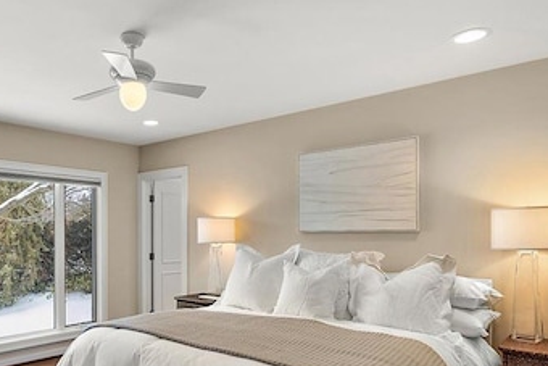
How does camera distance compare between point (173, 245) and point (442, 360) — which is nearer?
point (442, 360)

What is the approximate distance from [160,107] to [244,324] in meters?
2.15

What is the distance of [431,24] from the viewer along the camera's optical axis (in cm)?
279

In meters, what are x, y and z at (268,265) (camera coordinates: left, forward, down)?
(0.06, 3.66, 0.66)

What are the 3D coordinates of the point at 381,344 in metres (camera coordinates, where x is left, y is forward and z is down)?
(-0.53, 2.39, 0.83)

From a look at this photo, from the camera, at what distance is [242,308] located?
3513 mm

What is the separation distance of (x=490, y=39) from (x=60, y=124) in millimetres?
3607

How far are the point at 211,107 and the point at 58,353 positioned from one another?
3.11 metres

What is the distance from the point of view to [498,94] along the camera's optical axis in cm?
357

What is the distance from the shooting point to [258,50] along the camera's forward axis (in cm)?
295

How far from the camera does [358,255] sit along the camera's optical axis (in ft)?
11.9

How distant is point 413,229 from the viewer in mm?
3730

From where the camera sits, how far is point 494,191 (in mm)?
3509

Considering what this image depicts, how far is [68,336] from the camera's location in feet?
15.1

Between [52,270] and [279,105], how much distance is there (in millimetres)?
2949

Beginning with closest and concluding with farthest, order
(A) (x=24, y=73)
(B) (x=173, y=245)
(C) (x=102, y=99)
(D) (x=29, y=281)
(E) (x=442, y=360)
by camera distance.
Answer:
1. (E) (x=442, y=360)
2. (A) (x=24, y=73)
3. (C) (x=102, y=99)
4. (D) (x=29, y=281)
5. (B) (x=173, y=245)

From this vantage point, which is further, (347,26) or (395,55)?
(395,55)

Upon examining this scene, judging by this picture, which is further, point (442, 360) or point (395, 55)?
point (395, 55)

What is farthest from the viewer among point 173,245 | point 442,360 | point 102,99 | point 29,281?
point 173,245

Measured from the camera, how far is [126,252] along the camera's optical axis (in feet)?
17.4

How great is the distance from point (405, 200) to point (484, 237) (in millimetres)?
585

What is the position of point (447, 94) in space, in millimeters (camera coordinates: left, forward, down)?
(-1215, 3762, -622)

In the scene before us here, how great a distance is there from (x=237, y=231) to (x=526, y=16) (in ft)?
9.33
